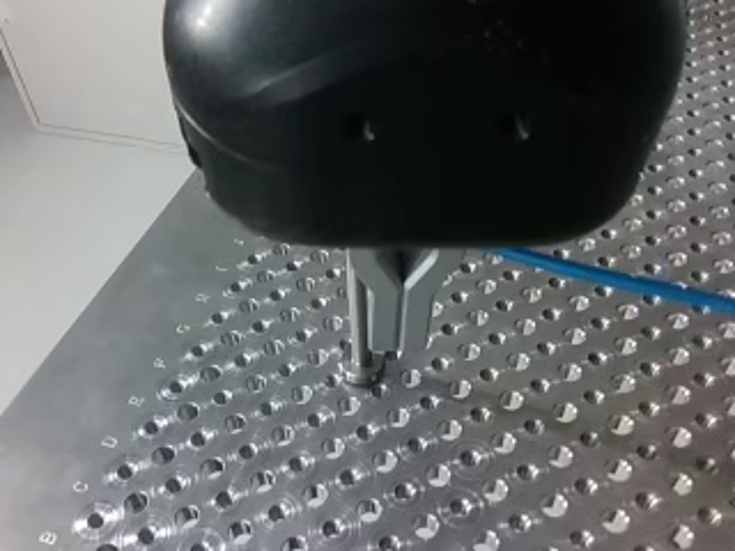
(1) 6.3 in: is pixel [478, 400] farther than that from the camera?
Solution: Yes
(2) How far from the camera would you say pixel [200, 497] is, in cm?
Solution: Roughly 24.7 cm
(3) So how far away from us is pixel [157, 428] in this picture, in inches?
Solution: Roughly 10.6 in
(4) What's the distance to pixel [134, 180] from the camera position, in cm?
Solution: Roughly 156.3 cm
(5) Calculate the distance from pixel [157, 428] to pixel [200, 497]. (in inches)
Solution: Roughly 1.4 in
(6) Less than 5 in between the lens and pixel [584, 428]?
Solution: No
